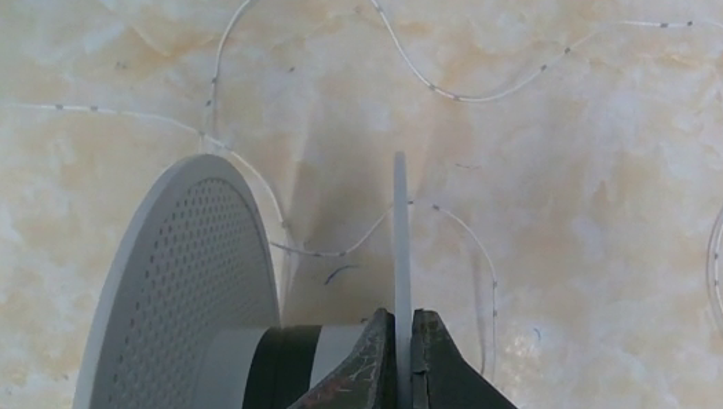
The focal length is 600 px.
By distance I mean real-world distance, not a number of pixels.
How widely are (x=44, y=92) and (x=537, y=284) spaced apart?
0.273 metres

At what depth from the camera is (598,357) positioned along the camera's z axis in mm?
299

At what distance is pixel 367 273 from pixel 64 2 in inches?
8.29

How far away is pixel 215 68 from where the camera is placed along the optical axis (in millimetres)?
323

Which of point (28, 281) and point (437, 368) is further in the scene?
point (28, 281)

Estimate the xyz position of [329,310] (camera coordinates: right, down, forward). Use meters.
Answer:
(-0.015, 0.055, 0.309)

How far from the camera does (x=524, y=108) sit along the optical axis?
0.313m

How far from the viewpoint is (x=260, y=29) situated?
1.062ft

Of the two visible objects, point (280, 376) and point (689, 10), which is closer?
point (280, 376)

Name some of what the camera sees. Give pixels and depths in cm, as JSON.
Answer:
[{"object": "upright spool", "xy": [179, 274], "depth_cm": 17.2}, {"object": "beige table", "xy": [616, 247], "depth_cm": 30.3}]

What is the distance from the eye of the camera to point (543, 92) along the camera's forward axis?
12.32 inches

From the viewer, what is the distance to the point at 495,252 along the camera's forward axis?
12.08 inches

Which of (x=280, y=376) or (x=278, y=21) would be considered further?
(x=278, y=21)

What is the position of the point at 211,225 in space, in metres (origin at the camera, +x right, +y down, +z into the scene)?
(-0.046, 0.007, 0.192)

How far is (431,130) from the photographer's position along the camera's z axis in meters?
0.314

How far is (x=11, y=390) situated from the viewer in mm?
314

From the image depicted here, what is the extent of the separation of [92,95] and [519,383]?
26.7 centimetres

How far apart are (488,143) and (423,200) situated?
0.046 metres
